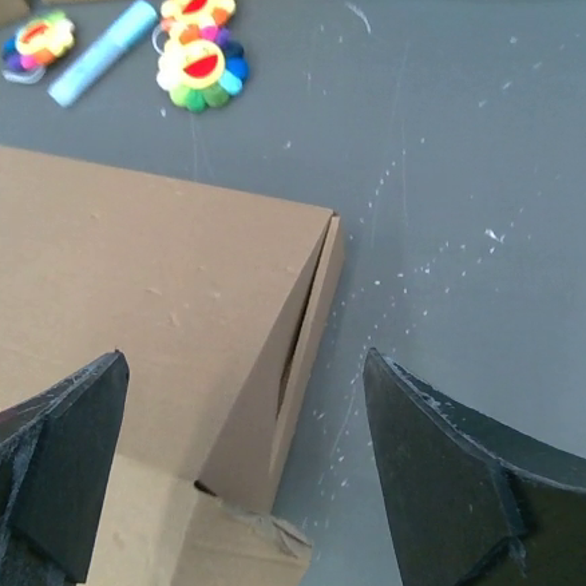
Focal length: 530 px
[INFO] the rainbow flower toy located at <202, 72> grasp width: 2.8 inches
